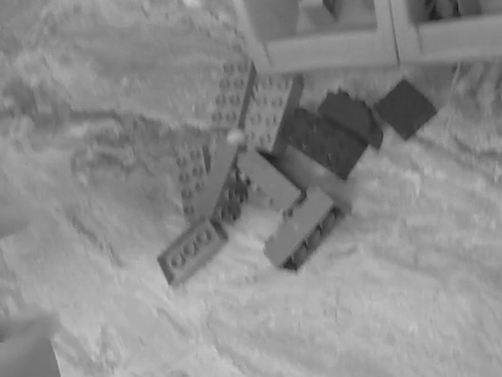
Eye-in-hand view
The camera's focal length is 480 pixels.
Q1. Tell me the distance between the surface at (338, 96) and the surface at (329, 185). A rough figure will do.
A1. They're about 68 millimeters apart.

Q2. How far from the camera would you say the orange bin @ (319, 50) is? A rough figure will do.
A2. About 351 millimeters.

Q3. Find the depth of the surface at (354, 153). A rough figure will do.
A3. That's 345 millimeters.

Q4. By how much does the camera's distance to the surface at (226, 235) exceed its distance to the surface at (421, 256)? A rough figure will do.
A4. 92 millimeters behind.

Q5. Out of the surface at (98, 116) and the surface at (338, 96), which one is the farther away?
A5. the surface at (98, 116)

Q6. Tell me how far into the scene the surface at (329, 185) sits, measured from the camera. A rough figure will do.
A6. I'd say 365 millimeters.

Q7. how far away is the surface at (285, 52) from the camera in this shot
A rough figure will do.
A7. Depth: 368 millimeters.

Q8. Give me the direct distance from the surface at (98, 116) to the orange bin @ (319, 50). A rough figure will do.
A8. It's about 296 millimeters.

